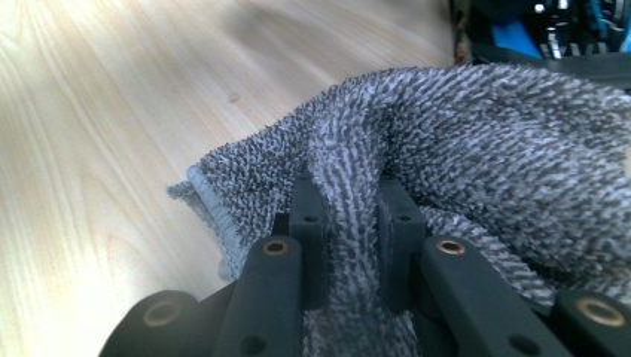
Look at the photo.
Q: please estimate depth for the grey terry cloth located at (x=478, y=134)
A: 0.088 m
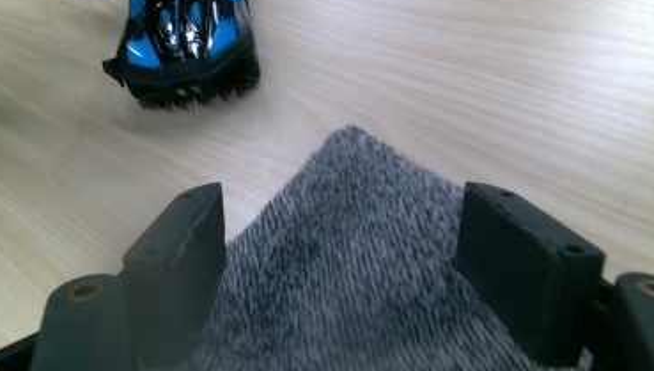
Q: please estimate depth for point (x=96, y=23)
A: 0.233 m
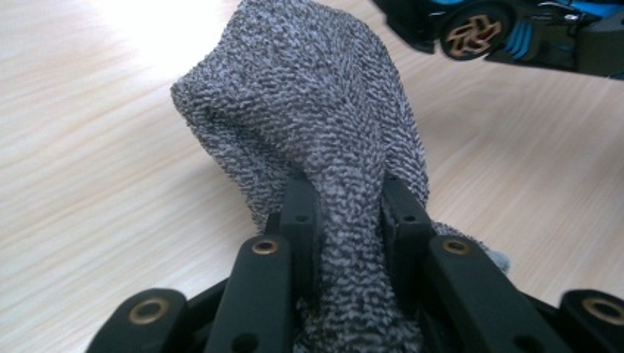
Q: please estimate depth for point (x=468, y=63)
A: 0.245 m
